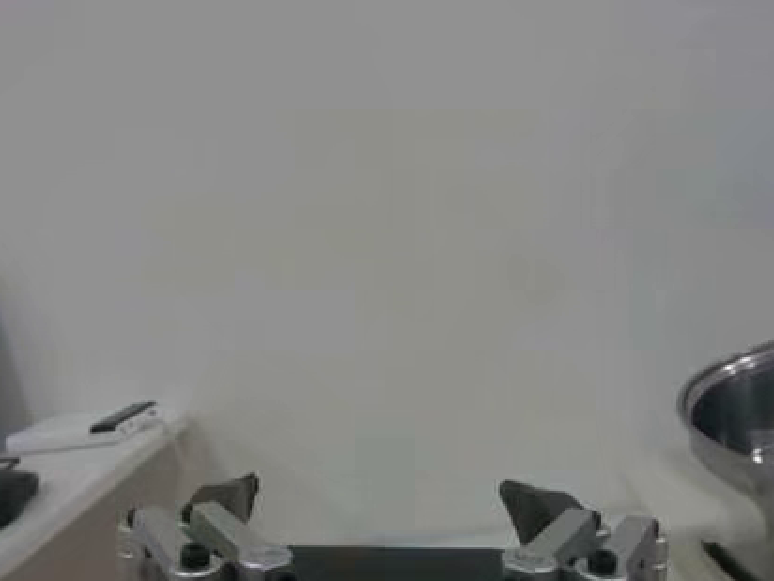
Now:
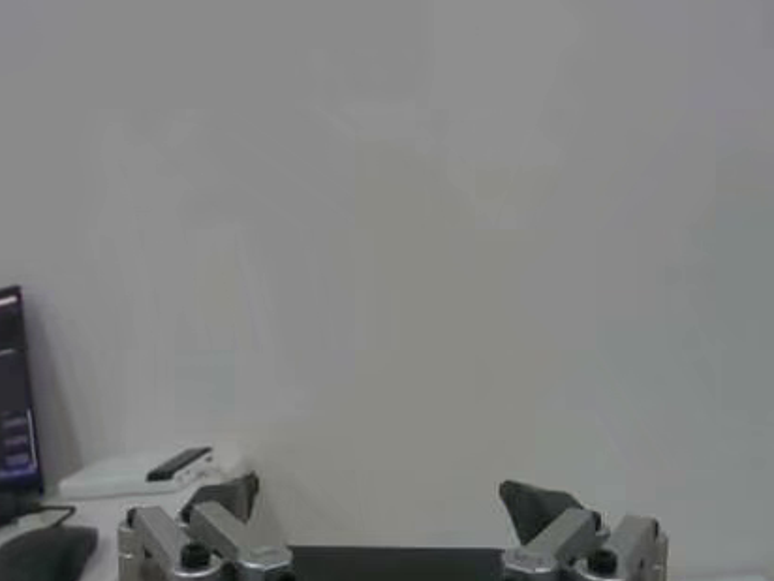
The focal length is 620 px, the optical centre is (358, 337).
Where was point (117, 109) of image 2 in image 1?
[54, 74]
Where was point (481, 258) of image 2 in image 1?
[407, 218]
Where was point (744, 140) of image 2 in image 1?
[646, 106]
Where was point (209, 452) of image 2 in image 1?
[152, 406]
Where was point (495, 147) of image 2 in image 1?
[418, 112]
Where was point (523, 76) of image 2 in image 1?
[444, 43]
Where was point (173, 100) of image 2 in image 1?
[110, 65]
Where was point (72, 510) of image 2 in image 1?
[16, 461]
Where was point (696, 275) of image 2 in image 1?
[603, 233]
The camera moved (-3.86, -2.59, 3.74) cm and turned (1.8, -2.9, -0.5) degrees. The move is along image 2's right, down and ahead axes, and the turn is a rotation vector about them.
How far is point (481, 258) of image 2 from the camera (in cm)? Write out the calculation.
In image 1: (407, 218)
Lens distortion: small
Corrected for the turn = (407, 218) rotated by (-1.8, 2.9, 0.5) degrees = (439, 238)
Disparity in x = 439 - 481 = -42 px
Pixels from centre = 439 - 358 = 81 px
Depth = (focal length * move right - pixels from centre * move ahead) / disparity = (620 * (-3.86) - 81 * 3.74) / (-42) = (-2393.2 - 302.94) / (-42) = -2696.14 / (-42) = 64.2 cm
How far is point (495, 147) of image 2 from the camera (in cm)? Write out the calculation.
In image 1: (418, 112)
Lens distortion: small
Corrected for the turn = (418, 112) rotated by (-1.8, 2.9, 0.5) degrees = (451, 133)
Disparity in x = 451 - 495 = -44 px
Pixels from centre = 451 - 358 = 93 px
Depth = (focal length * move right - pixels from centre * move ahead) / disparity = (620 * (-3.86) - 93 * 3.74) / (-44) = (-2393.2 - 347.82) / (-44) = -2741.02 / (-44) = 62.3 cm
